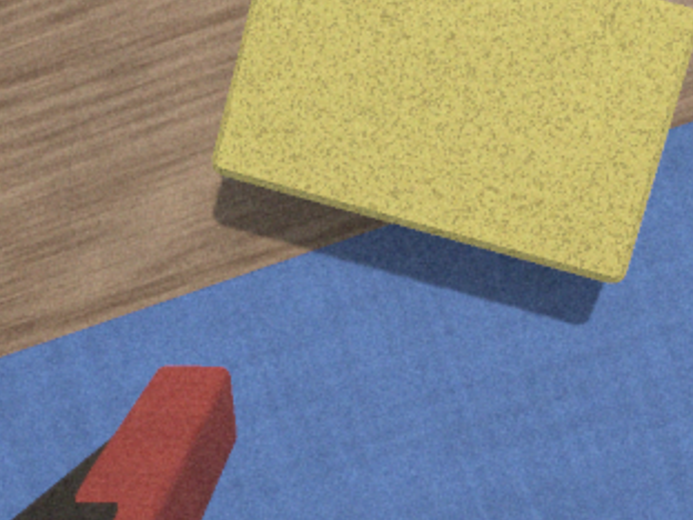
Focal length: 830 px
Input: What distance separates the sponge near [454, 90] from the camera in centimetres?
Output: 21 cm
Input: When you look at this photo, can you tell me which of the two, the surface at [240, 234] or the surface at [576, 136], is positioned farther away from the camera that took it?
Output: the surface at [240, 234]
Input: The surface at [623, 210] from the sponge near [454, 90], distance in centimetres?
Output: 5 cm
